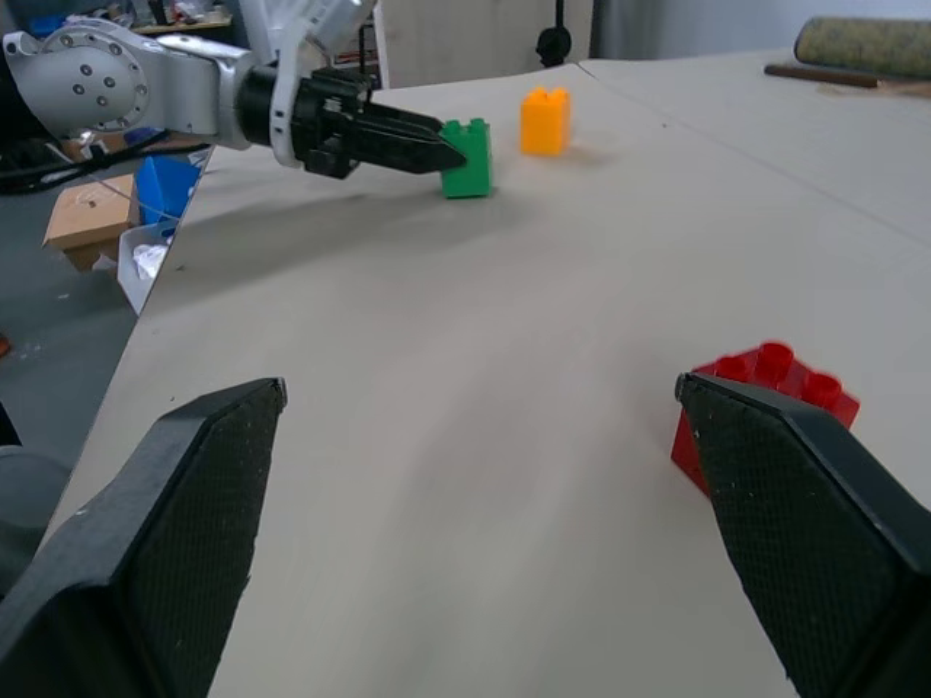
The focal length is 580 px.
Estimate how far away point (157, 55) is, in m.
0.322
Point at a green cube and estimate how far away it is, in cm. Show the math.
Pixel: (470, 181)
Endpoints: (464, 127), (467, 197)
Apparent span = √((467 - 464)² + (197 - 127)²) = 70 px
Physical span ≈ 4.2 cm
Depth = focal length × physical span / apparent span = 580 × 4.2 / 70 = 34.8 cm
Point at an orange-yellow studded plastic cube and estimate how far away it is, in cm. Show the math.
Pixel: (547, 109)
Endpoints: (545, 90), (545, 154)
Apparent span = 154 - 90 = 64 px
Physical span ≈ 4.7 cm
Depth = focal length × physical span / apparent span = 580 × 4.7 / 64 = 42.6 cm
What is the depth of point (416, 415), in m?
0.212
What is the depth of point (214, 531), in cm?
7.2
